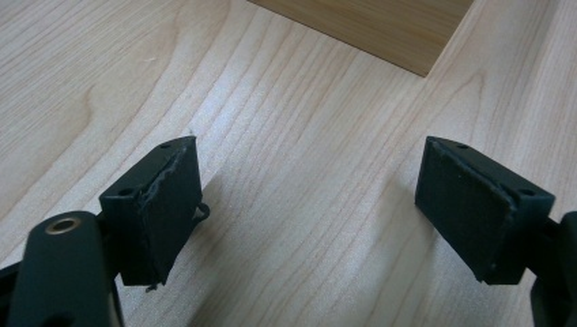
In this image, the depth of pixel (193, 116) is roughly 4.6 inches.
The vector from pixel (227, 42) to pixel (44, 196) has a length of 3.7 inches.
Pixel (44, 196) is at a depth of 4.0 inches.
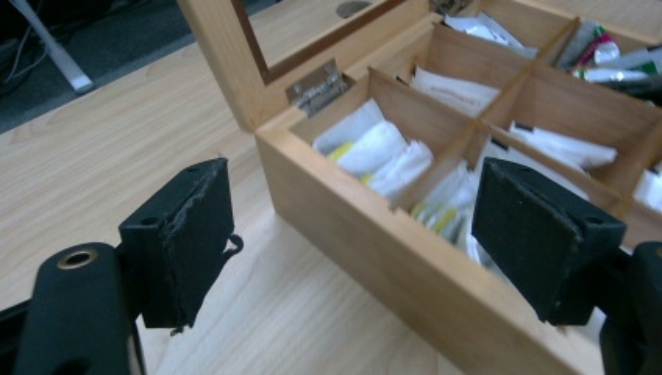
In this image, the depth of pixel (128, 277) is roughly 2.5 inches.
The vector from pixel (341, 328) to pixel (303, 77) has a length of 5.4 inches.
Pixel (341, 328) is at a depth of 7.2 inches.
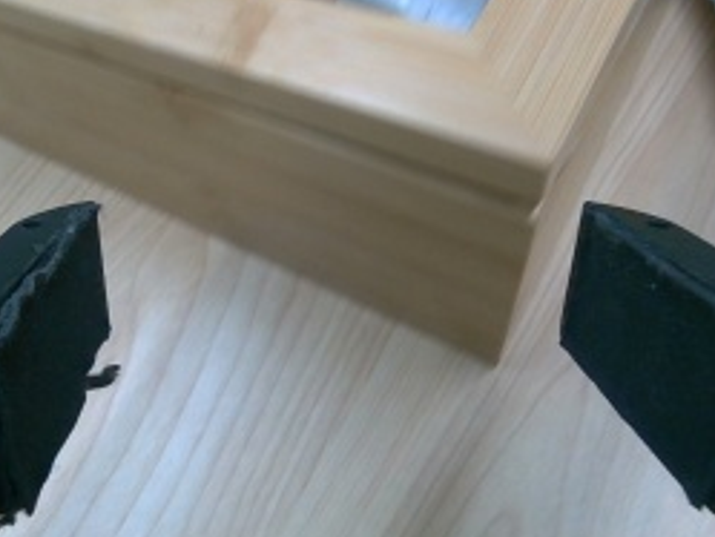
In this image, the depth of pixel (475, 308) is roughly 6.0 inches.
The vector from pixel (219, 76) to pixel (302, 259) has a length of 2.8 inches.
Pixel (205, 320) is at a depth of 7.6 inches.
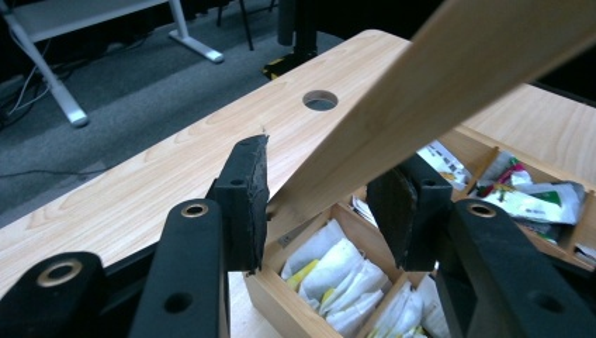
In this image, the depth of pixel (203, 73) is roughly 65.7 inches.
The vector from pixel (339, 13) to pixel (203, 73) has a length of 31.0 inches.
Pixel (381, 296) is at a depth of 7.3 inches.
